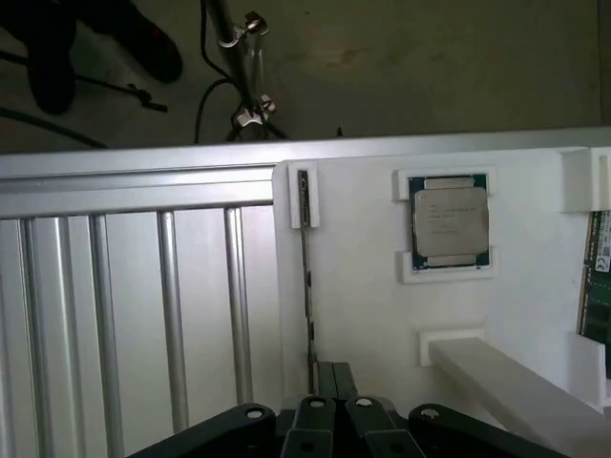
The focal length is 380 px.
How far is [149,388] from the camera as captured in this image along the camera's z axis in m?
0.224

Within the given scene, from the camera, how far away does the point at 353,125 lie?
109.1 cm

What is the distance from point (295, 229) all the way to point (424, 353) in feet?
0.339

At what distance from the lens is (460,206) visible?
0.683 feet

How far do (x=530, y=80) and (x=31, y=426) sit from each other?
135.9 centimetres

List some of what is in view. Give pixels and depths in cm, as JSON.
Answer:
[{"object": "white holder", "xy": [364, 324], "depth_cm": 21.9}, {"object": "floor", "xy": [430, 67], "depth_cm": 110.3}]

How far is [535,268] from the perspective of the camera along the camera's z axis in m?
0.224

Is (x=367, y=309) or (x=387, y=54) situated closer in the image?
(x=367, y=309)

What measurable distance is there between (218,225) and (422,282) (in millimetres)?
125

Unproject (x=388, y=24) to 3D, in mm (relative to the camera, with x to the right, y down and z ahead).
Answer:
(245, -616, 1097)

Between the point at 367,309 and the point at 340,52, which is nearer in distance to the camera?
the point at 367,309

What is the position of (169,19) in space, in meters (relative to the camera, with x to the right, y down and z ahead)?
(-0.391, -0.619, 1.076)

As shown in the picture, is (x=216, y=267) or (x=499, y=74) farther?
(x=499, y=74)

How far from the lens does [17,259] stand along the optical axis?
0.217m

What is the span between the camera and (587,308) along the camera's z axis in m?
0.222

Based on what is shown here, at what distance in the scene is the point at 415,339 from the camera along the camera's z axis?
0.220 m

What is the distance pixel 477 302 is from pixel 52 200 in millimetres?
256

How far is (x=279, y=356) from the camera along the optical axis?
22.7 cm
